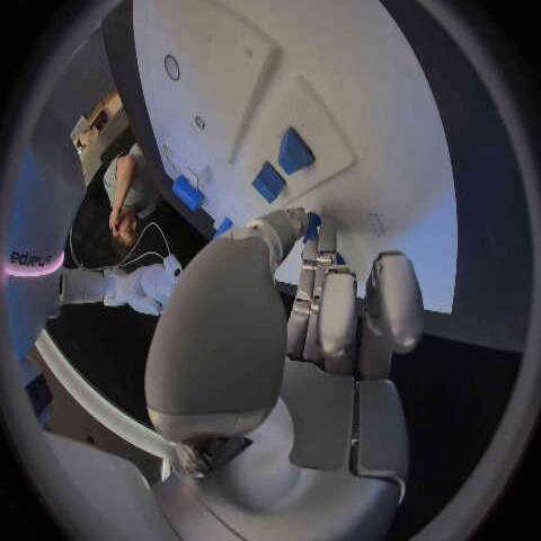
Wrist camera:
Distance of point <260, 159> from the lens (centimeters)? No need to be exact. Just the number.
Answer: 11
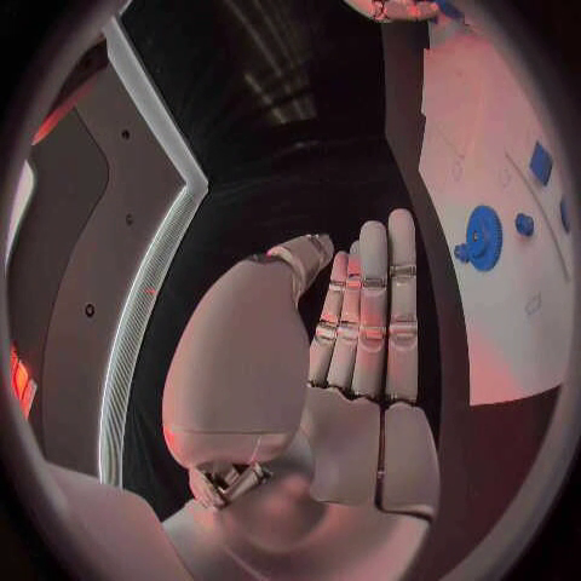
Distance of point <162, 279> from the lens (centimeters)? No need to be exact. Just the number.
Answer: 115
